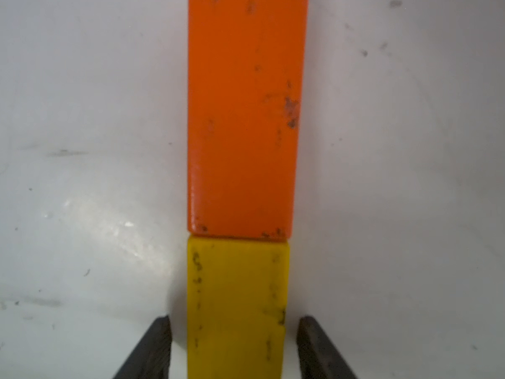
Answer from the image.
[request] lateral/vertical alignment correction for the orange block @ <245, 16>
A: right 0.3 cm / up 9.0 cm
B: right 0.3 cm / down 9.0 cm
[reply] A: right 0.3 cm / up 9.0 cm
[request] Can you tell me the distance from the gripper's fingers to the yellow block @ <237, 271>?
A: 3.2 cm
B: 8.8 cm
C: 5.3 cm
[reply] A: 3.2 cm
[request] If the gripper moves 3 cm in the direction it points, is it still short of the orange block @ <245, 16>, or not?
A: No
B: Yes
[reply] A: No
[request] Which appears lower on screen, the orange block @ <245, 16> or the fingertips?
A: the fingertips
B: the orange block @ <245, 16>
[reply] A: the fingertips
